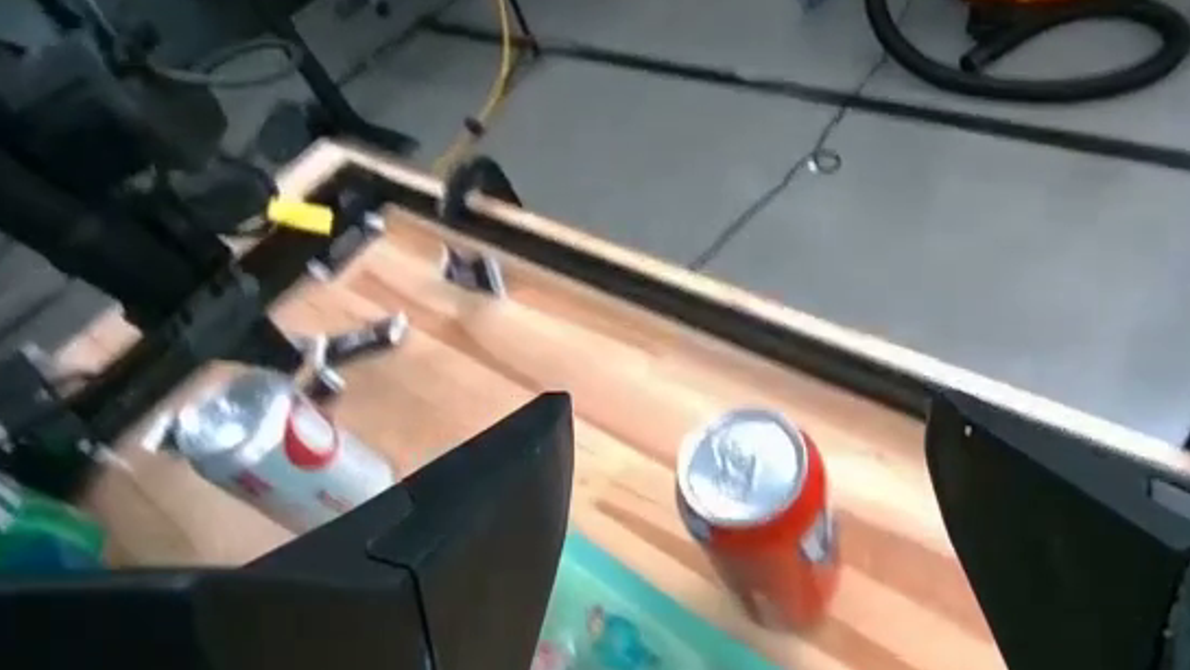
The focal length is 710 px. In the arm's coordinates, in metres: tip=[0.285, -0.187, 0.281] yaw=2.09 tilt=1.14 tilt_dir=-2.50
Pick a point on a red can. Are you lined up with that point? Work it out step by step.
Red can: pixel (758, 485)
Going straight down, the gripper lands: below the picture
Offset right in the picture ~ -0.028 m
Offset up in the picture ~ 0.080 m
Picture right, in the arm's axes = (cos(yaw), sin(yaw)) = (cos(2.09), sin(2.09)) = (-0.496, 0.868)
Picture up, in the arm's axes = (-sin(yaw), cos(yaw)) = (-0.868, -0.496)
Move = offset right * picture right + offset up * picture up = -0.028 * (-0.496, 0.868) + 0.080 * (-0.868, -0.496) = (-0.056, -0.064) m
New position = tip + move = (0.285, -0.187) + (-0.056, -0.064) = (0.229, -0.251) m
Distance to move = sqrt((-0.056)**2 + (-0.064)**2) = 0.085 m
Lined up (within 0.02 m)? 0.085 >= 0.02, so no
